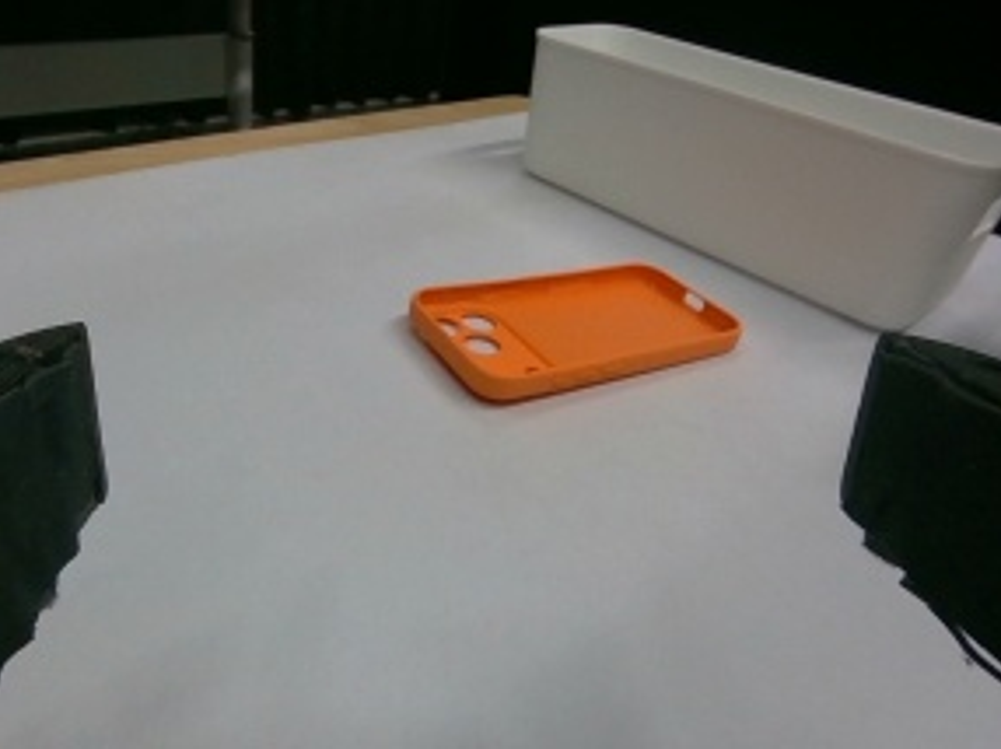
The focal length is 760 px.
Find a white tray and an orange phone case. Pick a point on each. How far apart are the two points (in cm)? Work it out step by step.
White tray: pixel (841, 187), depth ≈ 37.5 cm
Orange phone case: pixel (533, 337), depth ≈ 34.8 cm
Difference across the image ≈ 17.5 cm
Depth difference = 37.5 − 34.8 = 2.7 cm
Total distance = √(difference across the image² + depth difference²) = √(17.5² + 2.7²) = 17.7 cm
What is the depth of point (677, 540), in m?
0.252
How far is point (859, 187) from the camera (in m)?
0.369
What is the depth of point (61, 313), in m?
0.327
